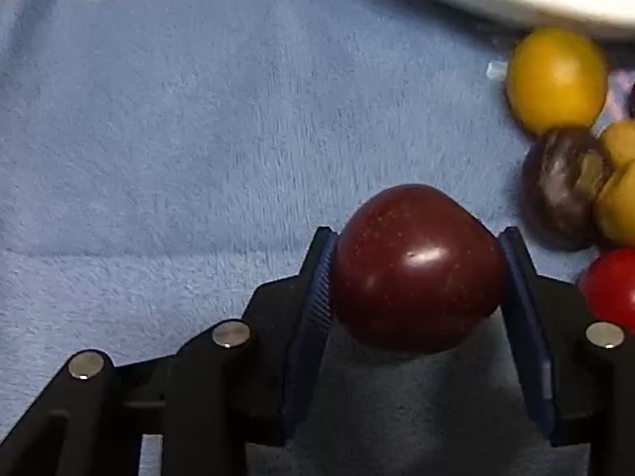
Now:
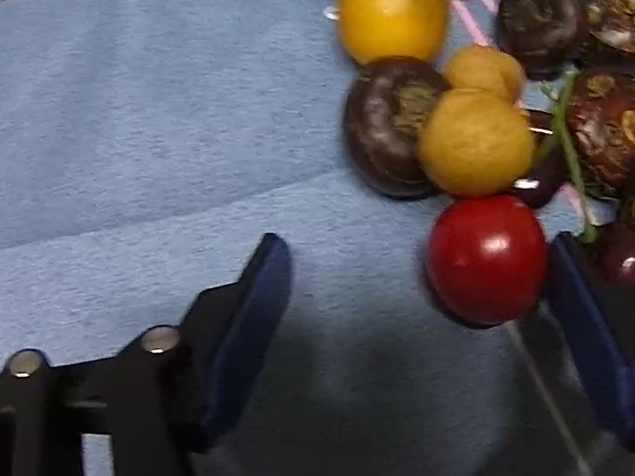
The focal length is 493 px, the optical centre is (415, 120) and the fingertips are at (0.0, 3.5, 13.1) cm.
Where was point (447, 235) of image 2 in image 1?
[603, 282]
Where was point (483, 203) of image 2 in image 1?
[633, 258]
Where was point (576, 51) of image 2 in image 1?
out of view
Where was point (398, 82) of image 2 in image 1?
[580, 149]
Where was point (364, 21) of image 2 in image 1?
[541, 88]
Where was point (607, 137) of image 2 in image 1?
out of view
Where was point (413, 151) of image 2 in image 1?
[590, 210]
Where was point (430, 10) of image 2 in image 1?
[596, 85]
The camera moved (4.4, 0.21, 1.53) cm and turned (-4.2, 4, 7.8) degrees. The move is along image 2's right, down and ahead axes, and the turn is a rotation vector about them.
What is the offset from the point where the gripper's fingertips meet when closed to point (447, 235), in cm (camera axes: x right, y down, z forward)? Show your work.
Match in image 1: (603, 282)
Lens distortion: too large to triangulate
Estimated depth ~ 11.2 cm
Right of the camera = (x - centre x) * depth / focal length = (447 - 415) * 11.2 / 493 = 0.7 cm
Down from the camera = (y - centre y) * depth / focal length = (235 - 120) * 11.2 / 493 = 2.6 cm
From the fingertips = (right, down, depth) - fingertips = (0.7, 2.6, 11.2) - (0.0, 3.5, 13.1) = (0.7, -0.9, -1.9) cm
Would closing now pinch that exact spot? maybe
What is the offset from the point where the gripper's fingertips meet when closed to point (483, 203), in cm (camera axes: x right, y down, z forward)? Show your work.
Match in image 1: (633, 258)
Lens distortion: too large to triangulate
Estimated depth ~ 11.5 cm
Right of the camera = (x - centre x) * depth / focal length = (483 - 415) * 11.5 / 493 = 1.6 cm
Down from the camera = (y - centre y) * depth / focal length = (203 - 120) * 11.5 / 493 = 1.9 cm
From the fingertips = (right, down, depth) - fingertips = (1.6, 1.9, 11.5) - (0.0, 3.5, 13.1) = (1.6, -1.6, -1.6) cm
Would closing now pinch that exact spot? no
